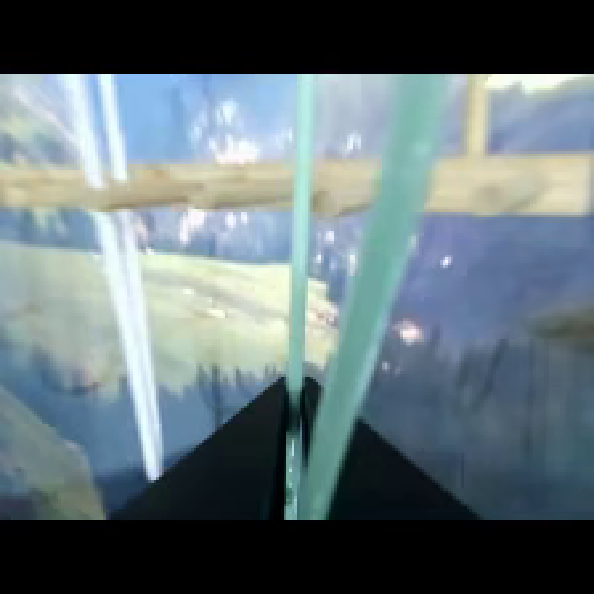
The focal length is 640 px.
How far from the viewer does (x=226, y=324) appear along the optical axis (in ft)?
1.00

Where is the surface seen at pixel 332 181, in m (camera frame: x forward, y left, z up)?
(0.261, -0.023, 0.052)

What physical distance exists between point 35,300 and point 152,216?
0.329 ft

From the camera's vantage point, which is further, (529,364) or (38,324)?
(38,324)

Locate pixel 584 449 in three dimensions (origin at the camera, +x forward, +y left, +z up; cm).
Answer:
(23.5, -11.4, -5.3)

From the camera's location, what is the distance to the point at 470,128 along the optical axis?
235 mm

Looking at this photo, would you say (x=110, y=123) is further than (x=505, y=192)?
Yes

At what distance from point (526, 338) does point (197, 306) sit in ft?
0.50

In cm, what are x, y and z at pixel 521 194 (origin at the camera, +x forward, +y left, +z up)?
(22.9, -8.8, 4.1)

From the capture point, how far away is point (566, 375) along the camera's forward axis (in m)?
0.23

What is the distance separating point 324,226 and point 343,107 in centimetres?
4.9

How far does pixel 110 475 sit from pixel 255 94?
223 mm

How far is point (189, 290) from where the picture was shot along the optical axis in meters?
0.31

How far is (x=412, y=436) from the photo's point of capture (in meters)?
0.27

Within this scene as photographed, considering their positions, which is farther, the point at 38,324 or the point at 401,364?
the point at 38,324

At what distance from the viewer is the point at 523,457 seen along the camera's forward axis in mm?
247

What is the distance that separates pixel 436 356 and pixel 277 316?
7.4 cm

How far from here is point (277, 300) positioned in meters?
0.29

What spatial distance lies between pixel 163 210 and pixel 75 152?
0.207 feet

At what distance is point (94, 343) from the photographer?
13.74 inches

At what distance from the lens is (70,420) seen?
0.37 m
